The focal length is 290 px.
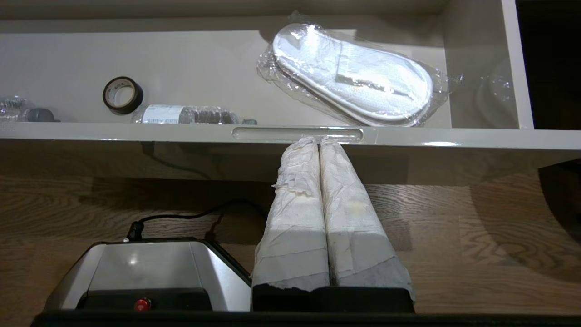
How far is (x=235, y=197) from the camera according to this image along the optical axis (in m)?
0.856

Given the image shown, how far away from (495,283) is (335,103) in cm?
71.0

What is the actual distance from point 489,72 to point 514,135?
0.164 m

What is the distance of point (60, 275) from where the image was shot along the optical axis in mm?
831

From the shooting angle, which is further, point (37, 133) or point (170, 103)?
point (170, 103)

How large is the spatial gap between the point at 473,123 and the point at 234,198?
635 mm

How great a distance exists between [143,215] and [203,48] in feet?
1.850

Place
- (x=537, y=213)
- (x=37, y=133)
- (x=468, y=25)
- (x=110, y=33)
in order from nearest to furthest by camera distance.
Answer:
(x=37, y=133)
(x=468, y=25)
(x=110, y=33)
(x=537, y=213)

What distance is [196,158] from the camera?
314 mm

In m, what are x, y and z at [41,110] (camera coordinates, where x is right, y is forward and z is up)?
(-0.419, 0.482, 0.090)

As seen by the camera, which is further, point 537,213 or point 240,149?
point 537,213

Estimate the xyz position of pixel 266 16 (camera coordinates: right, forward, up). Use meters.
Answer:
(-0.050, 0.534, 0.270)

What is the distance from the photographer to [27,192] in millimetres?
893

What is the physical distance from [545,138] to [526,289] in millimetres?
781

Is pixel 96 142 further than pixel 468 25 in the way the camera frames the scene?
No

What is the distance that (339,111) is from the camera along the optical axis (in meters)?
0.478

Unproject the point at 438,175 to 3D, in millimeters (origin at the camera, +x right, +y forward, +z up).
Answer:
(168, 340, -12)

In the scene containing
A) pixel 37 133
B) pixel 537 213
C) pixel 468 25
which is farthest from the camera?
pixel 537 213

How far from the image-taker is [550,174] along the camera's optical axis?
2.751ft

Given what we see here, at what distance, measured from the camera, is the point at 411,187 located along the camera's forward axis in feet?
2.726

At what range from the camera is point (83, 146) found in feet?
0.943

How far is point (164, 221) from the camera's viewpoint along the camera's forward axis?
0.853m

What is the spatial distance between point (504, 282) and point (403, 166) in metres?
0.731
